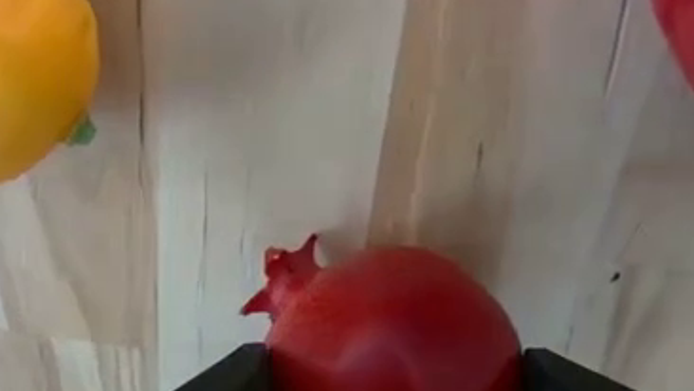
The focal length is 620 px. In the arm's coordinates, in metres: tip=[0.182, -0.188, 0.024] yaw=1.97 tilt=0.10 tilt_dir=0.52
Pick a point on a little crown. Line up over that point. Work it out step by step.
Little crown: pixel (389, 372)
Where the gripper would land: (396, 370)
Gap right in the picture ≈ -0.002 m
Gap up in the picture ≈ 0.008 m
Picture right, in the arm's axes = (cos(yaw), sin(yaw)) = (cos(1.97), sin(1.97)) = (-0.389, 0.921)
Picture up, in the arm's axes = (-sin(yaw), cos(yaw)) = (-0.921, -0.389)
Move = gap right × picture right + gap up × picture up = -0.002 × (-0.389, 0.921) + 0.008 × (-0.921, -0.389) = (-0.007, -0.005) m
Target = tip + move = (0.182, -0.188) + (-0.007, -0.005) = (0.175, -0.193) m
Length of the move = √((-0.007)² + (-0.005)²) = 0.009 m
Lined up before moving (within 0.02 m)? 0.009 < 0.02, so yes
